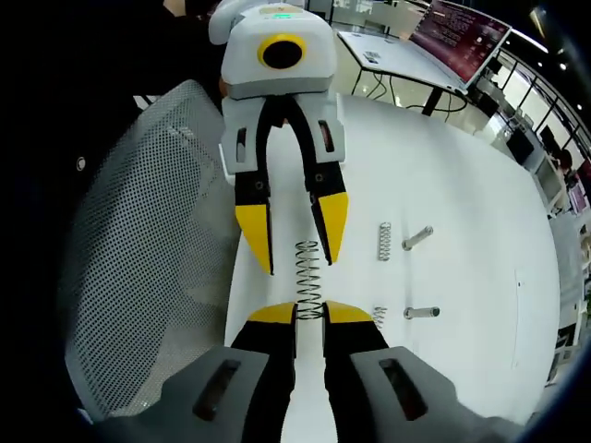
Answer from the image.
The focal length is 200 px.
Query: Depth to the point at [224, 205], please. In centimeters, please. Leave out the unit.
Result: 27.1
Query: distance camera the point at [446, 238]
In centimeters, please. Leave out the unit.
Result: 25.5
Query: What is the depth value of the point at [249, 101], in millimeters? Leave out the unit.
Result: 119
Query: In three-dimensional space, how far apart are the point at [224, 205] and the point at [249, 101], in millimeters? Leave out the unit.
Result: 182
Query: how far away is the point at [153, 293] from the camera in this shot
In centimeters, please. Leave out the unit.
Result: 14.7
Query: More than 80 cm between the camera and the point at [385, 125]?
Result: No.
